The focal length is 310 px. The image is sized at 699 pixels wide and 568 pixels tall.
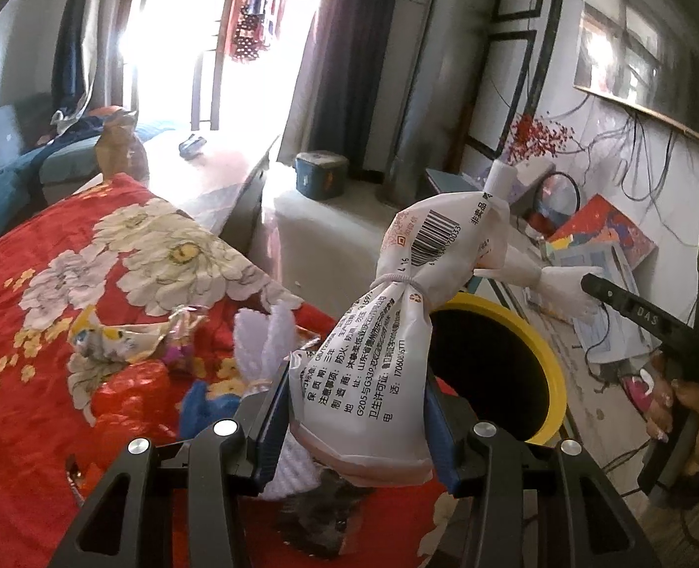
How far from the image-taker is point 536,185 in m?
1.007

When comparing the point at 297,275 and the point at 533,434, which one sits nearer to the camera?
the point at 533,434

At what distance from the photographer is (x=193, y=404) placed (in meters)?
0.148

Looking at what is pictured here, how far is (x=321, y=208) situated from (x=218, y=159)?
78.8 cm

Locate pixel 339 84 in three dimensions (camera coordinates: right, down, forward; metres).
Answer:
(-0.070, -1.255, 1.622)

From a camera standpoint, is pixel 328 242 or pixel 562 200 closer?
pixel 562 200

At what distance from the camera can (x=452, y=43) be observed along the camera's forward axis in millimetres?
1244

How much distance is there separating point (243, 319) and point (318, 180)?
5.422ft

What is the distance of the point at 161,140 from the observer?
1219 mm

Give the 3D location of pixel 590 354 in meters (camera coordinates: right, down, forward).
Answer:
(0.540, 0.152, 0.509)

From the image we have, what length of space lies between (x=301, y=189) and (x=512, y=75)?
4.716ft

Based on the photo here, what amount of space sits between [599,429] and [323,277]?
3.648 feet

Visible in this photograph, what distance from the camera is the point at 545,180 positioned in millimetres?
967

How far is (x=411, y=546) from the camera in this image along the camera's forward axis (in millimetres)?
143

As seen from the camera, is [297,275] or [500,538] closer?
[500,538]

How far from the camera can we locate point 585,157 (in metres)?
0.736

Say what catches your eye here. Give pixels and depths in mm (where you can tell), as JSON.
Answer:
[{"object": "foam net", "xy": [551, 282]}, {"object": "red floral blanket", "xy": [36, 317]}, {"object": "yellow-rimmed trash bin", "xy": [551, 361], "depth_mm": 376}, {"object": "knotted white plastic wrapper", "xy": [388, 346], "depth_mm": 109}, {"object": "crumpled wrapper", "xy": [125, 339], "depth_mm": 190}]

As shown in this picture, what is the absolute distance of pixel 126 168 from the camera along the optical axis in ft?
2.427
